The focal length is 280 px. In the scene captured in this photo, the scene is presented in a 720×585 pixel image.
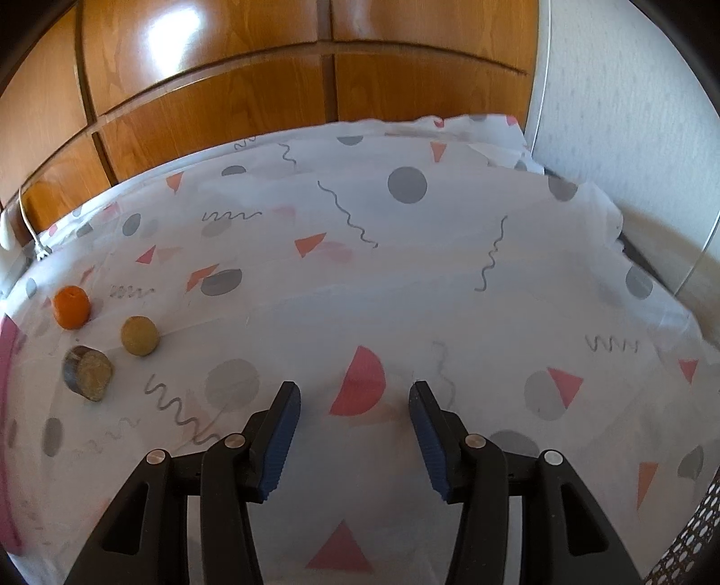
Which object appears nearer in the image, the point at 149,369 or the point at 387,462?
the point at 387,462

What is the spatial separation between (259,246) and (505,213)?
0.19 m

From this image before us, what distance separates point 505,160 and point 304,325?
309 mm

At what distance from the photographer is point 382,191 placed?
200mm

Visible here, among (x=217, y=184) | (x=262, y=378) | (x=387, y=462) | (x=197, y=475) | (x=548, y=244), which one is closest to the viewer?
(x=197, y=475)

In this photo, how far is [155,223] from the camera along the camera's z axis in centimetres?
23.4

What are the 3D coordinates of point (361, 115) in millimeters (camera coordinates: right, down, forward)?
(12, -296, 336)

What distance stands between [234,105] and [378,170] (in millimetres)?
273

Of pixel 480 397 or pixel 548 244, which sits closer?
pixel 480 397

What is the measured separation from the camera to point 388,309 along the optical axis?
0.15 m

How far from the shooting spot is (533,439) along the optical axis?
100mm

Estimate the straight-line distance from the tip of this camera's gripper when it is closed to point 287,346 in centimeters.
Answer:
4.1

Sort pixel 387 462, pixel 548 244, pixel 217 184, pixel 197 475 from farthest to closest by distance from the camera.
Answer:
pixel 217 184, pixel 548 244, pixel 387 462, pixel 197 475

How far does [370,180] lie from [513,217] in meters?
0.12

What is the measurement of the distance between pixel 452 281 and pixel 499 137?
275mm

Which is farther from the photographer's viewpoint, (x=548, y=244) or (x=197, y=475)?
(x=548, y=244)

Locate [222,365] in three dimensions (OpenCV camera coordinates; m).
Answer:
(-0.069, 0.027, 0.134)

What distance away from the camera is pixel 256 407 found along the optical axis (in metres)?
0.12

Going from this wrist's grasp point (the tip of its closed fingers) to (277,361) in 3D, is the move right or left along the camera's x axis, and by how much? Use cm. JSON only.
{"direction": "left", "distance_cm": 3.9}

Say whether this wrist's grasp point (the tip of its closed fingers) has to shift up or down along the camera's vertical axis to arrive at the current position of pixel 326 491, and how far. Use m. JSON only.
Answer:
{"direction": "down", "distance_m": 0.034}

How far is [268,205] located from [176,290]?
11.4 centimetres

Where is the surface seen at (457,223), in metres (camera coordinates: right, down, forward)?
(0.080, -0.069, 0.192)

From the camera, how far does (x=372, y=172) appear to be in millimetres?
198

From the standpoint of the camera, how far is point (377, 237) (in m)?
0.19

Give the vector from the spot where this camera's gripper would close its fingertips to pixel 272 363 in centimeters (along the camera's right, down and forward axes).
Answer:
(-4.2, -1.2, 0.5)

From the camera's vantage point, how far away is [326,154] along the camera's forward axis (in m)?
0.25

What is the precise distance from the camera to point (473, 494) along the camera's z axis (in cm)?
5.3
